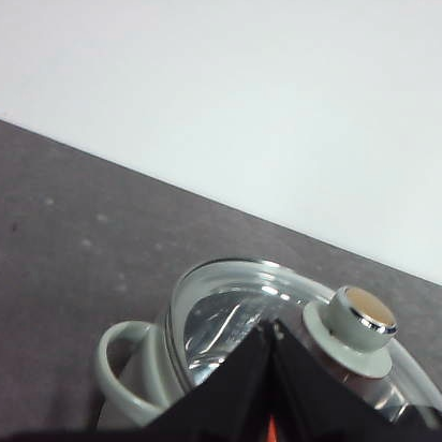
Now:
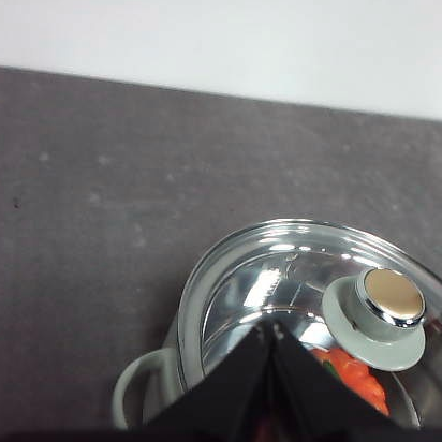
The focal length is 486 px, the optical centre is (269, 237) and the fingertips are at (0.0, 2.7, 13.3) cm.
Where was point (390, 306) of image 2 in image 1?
[367, 313]
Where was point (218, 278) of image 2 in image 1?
[201, 296]
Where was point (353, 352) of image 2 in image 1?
[334, 355]
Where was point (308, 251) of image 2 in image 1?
[286, 300]
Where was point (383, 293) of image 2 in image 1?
[361, 305]
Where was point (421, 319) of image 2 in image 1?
[392, 331]
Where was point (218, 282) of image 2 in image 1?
[201, 300]
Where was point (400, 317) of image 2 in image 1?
[376, 322]
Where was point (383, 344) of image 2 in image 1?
[356, 353]
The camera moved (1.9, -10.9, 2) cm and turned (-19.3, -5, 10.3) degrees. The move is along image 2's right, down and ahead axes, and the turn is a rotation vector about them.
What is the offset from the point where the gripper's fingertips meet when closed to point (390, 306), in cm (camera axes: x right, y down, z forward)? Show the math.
Same point in image 1: (367, 313)
Lens distortion: small
Without the rotation = (367, 313) rotated by (19.3, 5, -10.3) degrees = (411, 125)
Parallax in y = 125 − 306 = -181 px
Pixels from centre = 125 − 237 = -112 px
Depth = (focal length × move down − pixels from centre × move ahead) ÷ parallax = (486 × (-10.9) − (-112) × 2) ÷ (-181) = (-5297.4 − (-224)) ÷ (-181) = -5073.4 ÷ (-181) = 28.0 cm
Right of the camera = (x − centre x) × depth ÷ focal length = (390 − 269) × 28.0 ÷ 486 = 7.0 cm
Down from the camera = (y − centre y) × depth ÷ focal length = (306 − 237) × 28.0 ÷ 486 = 4.0 cm
From the fingertips = (right, down, depth) − fingertips = (7.0, 4.0, 28.0) − (0.0, 2.7, 13.3) = (7.0, 1.3, 14.7) cm
Between the fingers? no
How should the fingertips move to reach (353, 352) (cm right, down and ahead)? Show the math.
Same point in image 1: (334, 355)
Lens distortion: small
Without the rotation = (334, 355) rotated by (19.3, 5, -10.3) degrees = (382, 173)
Parallax in y = 173 − 352 = -179 px
Pixels from centre = 173 − 237 = -64 px
Depth = (focal length × move down − pixels from centre × move ahead) ÷ parallax = (486 × (-10.9) − (-64) × 2) ÷ (-179) = (-5297.4 − (-128)) ÷ (-179) = -5169.4 ÷ (-179) = 28.9 cm
Right of the camera = (x − centre x) × depth ÷ focal length = (353 − 269) × 28.9 ÷ 486 = 5.0 cm
Down from the camera = (y − centre y) × depth ÷ focal length = (352 − 237) × 28.9 ÷ 486 = 6.8 cm
From the fingertips = (right, down, depth) − fingertips = (5.0, 6.8, 28.9) − (0.0, 2.7, 13.3) = (5.0, 4.1, 15.6) cm
Between the fingers? no
